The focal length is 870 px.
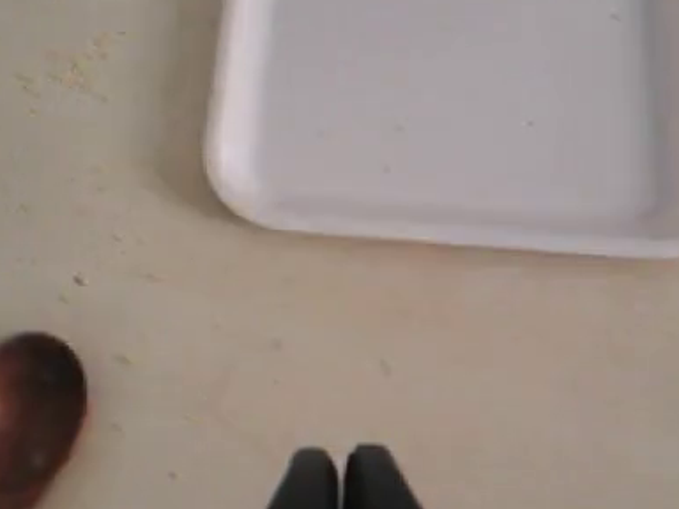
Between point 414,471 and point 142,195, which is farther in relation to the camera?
point 142,195

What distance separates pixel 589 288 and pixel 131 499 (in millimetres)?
179

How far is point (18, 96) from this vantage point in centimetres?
35.4

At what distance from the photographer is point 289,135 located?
34.7 centimetres

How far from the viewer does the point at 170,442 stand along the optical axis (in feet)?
0.979

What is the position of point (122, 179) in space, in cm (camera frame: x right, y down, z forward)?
(-8.4, -2.9, 33.9)

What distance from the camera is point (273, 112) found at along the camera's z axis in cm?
35.2

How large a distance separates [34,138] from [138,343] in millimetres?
97

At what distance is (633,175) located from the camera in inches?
13.43

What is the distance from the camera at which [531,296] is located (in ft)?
1.051

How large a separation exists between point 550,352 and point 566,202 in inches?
2.43

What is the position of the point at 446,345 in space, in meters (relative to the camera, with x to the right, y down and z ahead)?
(0.039, 0.033, 0.313)

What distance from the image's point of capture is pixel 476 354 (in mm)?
311

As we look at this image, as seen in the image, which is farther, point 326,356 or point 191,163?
point 191,163

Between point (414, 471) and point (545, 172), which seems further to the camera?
point (545, 172)

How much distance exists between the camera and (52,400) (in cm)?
29.1

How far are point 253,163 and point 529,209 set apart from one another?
0.108 meters

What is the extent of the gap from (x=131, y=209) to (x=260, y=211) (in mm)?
50

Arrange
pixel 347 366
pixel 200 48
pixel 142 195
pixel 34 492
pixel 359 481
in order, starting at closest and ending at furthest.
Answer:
1. pixel 359 481
2. pixel 34 492
3. pixel 347 366
4. pixel 142 195
5. pixel 200 48

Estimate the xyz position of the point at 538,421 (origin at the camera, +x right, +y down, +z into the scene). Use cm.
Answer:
(6.9, 5.8, 30.1)

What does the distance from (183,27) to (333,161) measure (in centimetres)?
9.0

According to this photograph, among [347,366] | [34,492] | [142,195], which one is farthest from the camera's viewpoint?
[142,195]

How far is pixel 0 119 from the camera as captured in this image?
0.349m
